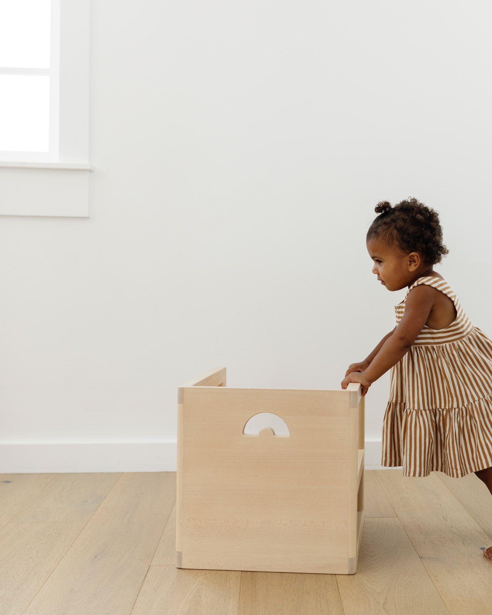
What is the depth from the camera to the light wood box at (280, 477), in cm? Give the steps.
Edges: (225, 368), (225, 570)
Real span across the line of sight ≈ 30.9 cm
Span in the image = 570 - 368 = 202 px
Focal length ≈ 540 px
Distance = focal length × real span / span in the image = 540 × 30.9 / 202 = 82.6 cm
